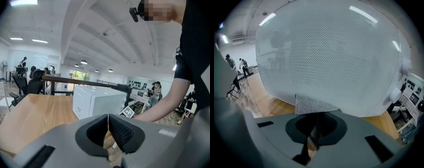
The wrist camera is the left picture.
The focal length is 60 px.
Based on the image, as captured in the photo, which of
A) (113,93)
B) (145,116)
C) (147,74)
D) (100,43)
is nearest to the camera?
(145,116)

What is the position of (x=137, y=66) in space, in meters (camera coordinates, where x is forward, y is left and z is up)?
(4.540, -2.929, 1.642)

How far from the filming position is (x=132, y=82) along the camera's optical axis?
15.760 feet

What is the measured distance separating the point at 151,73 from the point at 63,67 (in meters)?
8.628

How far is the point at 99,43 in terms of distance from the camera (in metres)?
3.302

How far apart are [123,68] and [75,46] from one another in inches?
182.73

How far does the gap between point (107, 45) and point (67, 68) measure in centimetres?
492.0

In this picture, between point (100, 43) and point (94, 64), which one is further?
point (94, 64)

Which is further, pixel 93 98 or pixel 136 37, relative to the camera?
pixel 136 37

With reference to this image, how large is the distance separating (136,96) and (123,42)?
121.25 inches

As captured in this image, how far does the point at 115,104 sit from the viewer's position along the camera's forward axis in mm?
449

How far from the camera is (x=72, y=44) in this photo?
3483 mm

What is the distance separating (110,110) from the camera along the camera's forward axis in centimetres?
40.5

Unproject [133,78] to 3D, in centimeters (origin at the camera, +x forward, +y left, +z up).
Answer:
(477.4, -266.5, 51.2)

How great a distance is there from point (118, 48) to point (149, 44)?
80.62 inches

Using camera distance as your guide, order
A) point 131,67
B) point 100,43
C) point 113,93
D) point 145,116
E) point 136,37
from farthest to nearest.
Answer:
point 131,67 > point 100,43 > point 136,37 > point 113,93 > point 145,116

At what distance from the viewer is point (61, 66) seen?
5.182m

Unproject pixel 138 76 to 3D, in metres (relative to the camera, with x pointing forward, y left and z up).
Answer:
(4.428, -2.929, 0.723)

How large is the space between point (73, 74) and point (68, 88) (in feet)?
5.950

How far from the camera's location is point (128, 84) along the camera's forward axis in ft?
16.274

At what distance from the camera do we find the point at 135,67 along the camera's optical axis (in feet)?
15.095

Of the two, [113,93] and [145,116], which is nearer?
[145,116]

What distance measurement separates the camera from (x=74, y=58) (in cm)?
569.5
